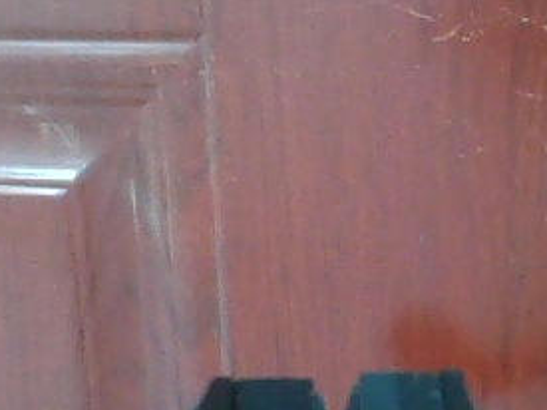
### Quick one: depth of the spot at (233, 46)?
A. 7.9 cm
B. 4.1 cm
C. 15.3 cm
D. 29.5 cm
D

### Work out how far the spot at (293, 331) is from the camera's viewpoint.
A. 32.9 cm
B. 122.7 cm
C. 63.5 cm
A

### In this picture, how far from the camera is the spot at (283, 279)?
A. 32.2 cm
B. 6.7 cm
C. 14.7 cm
A

### What's the spatial distance between the spot at (293, 331) and the spot at (6, 259)?
A. 2.8 cm
B. 1.5 cm
C. 10.3 cm
D. 5.4 cm
C

### distance from camera to the spot at (470, 241)?
A. 4.3 cm
B. 8.2 cm
C. 15.9 cm
D. 30.7 cm
D

